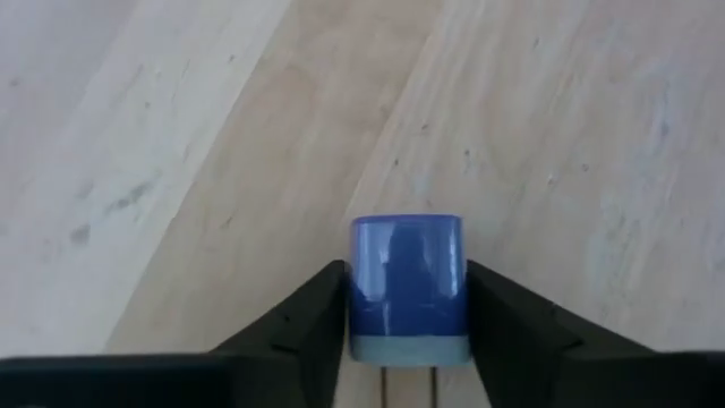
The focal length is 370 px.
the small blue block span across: 1.1 inches
